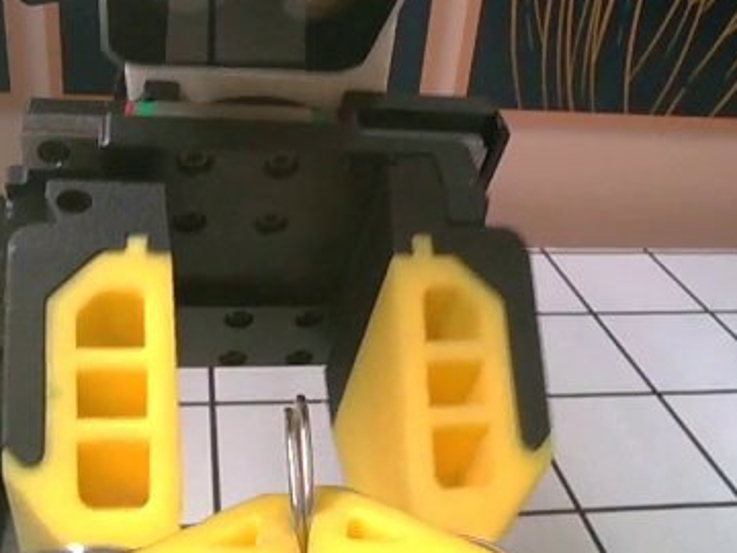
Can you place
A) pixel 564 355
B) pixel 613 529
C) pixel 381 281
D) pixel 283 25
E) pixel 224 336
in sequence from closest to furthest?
pixel 283 25 → pixel 381 281 → pixel 224 336 → pixel 613 529 → pixel 564 355

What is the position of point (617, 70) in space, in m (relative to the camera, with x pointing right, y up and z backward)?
(0.221, 0.185, -0.740)

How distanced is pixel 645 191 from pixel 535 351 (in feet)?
2.32

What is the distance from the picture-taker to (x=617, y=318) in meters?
0.65

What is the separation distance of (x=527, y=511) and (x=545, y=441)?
1.124 feet

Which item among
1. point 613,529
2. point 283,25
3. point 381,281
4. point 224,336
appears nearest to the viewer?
point 283,25

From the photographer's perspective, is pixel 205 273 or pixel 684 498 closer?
pixel 205 273

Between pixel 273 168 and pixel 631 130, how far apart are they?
2.243ft

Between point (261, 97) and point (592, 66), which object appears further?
point (592, 66)

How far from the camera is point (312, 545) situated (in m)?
0.08

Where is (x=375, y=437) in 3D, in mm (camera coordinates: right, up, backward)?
(1, -29, -148)

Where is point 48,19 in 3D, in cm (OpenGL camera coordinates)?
(-25.5, 20.5, -61.4)

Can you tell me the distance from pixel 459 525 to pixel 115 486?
0.05m

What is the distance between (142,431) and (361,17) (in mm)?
71

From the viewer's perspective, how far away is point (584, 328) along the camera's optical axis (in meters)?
0.64

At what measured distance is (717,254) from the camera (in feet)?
2.54

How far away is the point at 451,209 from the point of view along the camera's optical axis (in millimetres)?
150

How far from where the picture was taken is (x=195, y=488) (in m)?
0.44

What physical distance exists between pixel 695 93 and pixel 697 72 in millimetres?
19

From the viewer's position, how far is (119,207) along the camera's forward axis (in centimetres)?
13.3

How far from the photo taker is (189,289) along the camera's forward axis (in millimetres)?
169

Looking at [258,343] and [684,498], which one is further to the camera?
[684,498]

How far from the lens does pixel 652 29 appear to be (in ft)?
2.39
